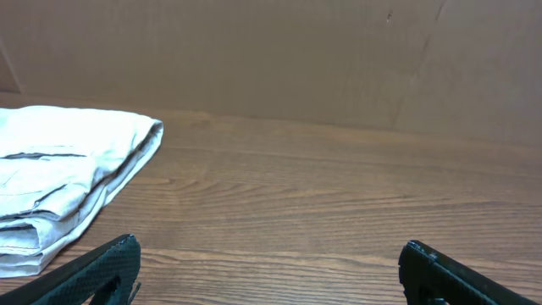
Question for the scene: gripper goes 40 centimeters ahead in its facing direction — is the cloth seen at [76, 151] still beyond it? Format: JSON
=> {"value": false}
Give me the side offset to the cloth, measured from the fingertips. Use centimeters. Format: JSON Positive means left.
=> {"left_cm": 23.5}
